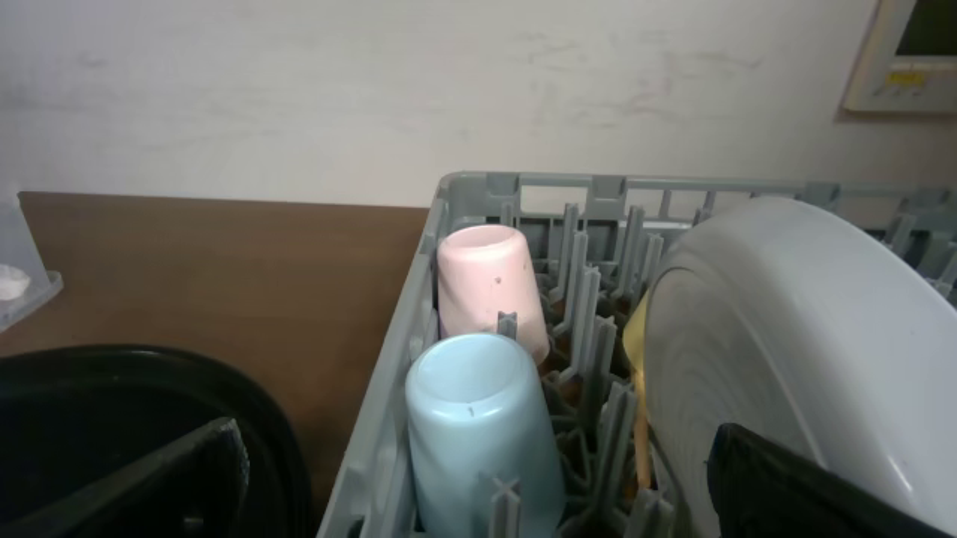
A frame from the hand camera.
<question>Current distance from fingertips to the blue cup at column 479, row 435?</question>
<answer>9.8 cm</answer>
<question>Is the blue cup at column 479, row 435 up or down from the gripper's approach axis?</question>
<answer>down</answer>
